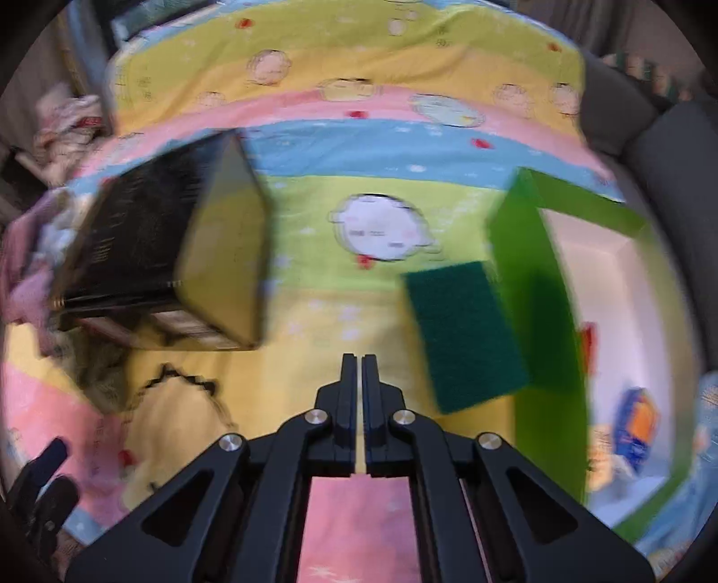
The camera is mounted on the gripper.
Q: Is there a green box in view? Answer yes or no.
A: yes
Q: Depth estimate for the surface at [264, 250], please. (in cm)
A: 19.7
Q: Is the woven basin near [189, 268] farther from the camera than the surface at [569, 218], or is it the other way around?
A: woven basin not found
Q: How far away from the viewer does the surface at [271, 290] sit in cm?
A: 18.9
